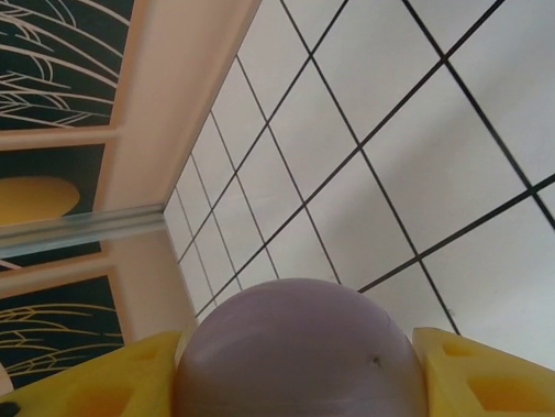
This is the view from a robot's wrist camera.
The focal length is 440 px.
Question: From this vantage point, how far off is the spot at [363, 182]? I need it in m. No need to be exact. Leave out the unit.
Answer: 0.36

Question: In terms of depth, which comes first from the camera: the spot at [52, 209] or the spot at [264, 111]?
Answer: spot at [264, 111]

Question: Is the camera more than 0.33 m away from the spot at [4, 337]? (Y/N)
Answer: Y.

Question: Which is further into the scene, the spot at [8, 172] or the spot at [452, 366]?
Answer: spot at [8, 172]

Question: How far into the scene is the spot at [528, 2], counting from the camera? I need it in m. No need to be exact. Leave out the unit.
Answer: 0.23

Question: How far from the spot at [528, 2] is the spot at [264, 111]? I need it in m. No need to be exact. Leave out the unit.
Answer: 0.28

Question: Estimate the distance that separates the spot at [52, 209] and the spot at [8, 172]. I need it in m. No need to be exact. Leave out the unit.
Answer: 0.14

